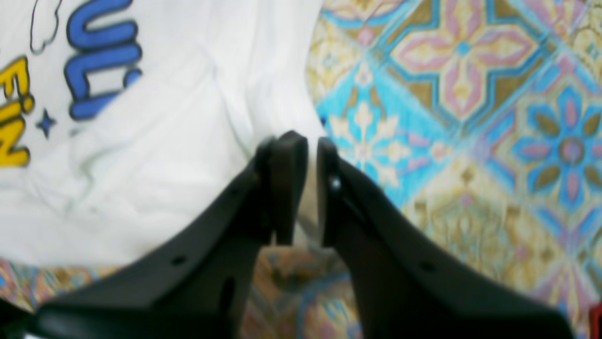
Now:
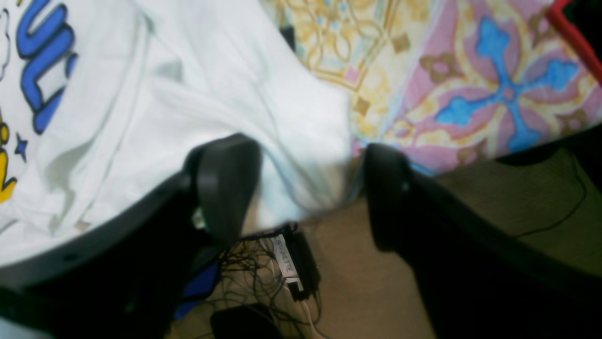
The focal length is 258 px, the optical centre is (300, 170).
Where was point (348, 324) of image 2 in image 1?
out of view
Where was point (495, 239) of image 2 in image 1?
on the gripper
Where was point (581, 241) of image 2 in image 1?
out of view
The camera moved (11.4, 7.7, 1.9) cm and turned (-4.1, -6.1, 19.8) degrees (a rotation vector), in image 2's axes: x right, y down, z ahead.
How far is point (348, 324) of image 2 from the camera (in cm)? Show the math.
Match in image 1: out of view, so can't triangulate
Depth ≈ 87.2 cm
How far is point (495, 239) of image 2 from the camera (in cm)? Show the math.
Match in image 1: it moves with the camera, so can't triangulate
Depth ≈ 5.9 cm
